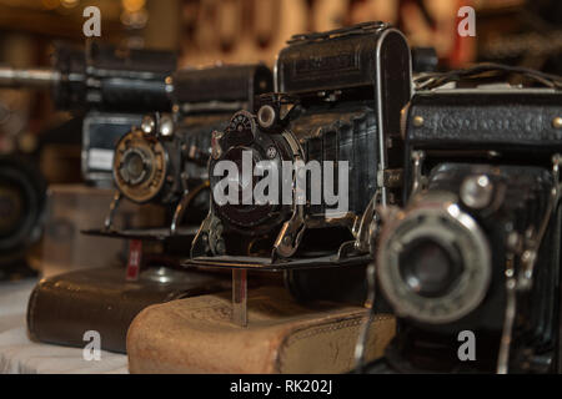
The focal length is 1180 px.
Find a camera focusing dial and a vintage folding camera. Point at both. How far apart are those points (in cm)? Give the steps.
Camera focusing dial: at (433, 261), depth ~ 52.3 cm
Vintage folding camera: at (309, 155), depth ~ 65.2 cm
Difference in the image plane ~ 7.4 cm
Depth difference = 65.2 - 52.3 = 12.9 cm
Straight-line distance = sqrt(difference in the image plane**2 + depth difference**2) = sqrt(7.4**2 + 12.9**2) = 14.9 cm
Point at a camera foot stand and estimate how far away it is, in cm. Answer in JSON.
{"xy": [240, 297], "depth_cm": 63.0}
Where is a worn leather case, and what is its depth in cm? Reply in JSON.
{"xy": [255, 342], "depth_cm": 57.2}
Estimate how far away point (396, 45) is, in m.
0.669
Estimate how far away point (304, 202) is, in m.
0.627
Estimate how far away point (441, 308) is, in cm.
52.1
